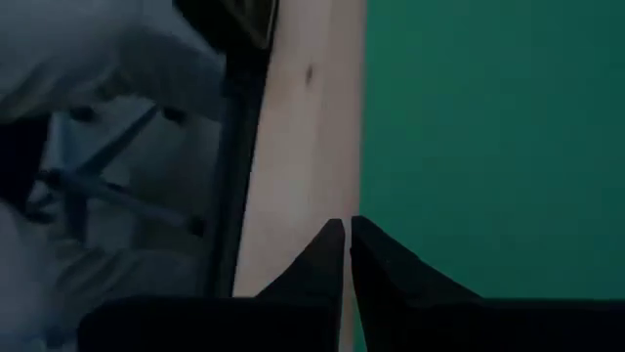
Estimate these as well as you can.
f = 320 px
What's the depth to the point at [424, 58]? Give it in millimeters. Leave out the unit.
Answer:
141
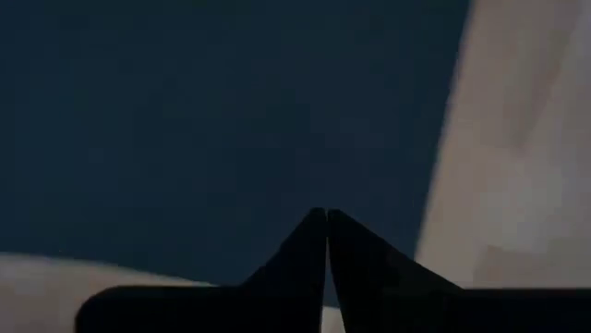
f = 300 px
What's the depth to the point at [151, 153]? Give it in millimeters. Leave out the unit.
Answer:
169
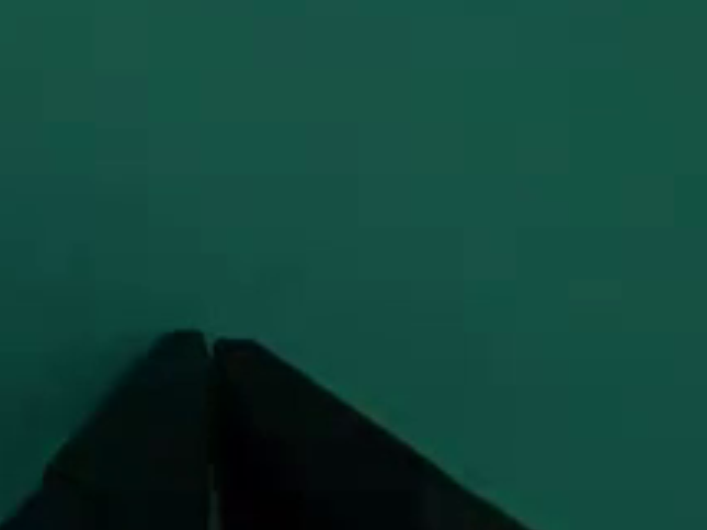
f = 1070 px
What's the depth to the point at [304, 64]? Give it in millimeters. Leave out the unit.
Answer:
109
